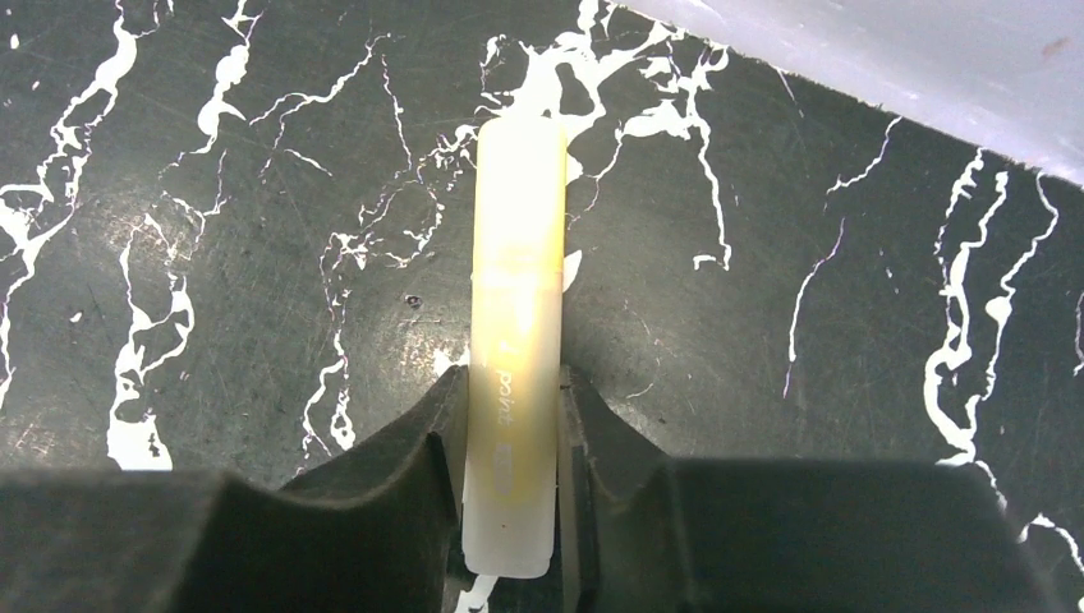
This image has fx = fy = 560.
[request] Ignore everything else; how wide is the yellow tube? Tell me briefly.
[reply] 2.2 cm wide.
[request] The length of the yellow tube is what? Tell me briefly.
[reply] Somewhere around 11.7 cm.
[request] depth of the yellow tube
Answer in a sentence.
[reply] The camera is 13.8 cm from the yellow tube.
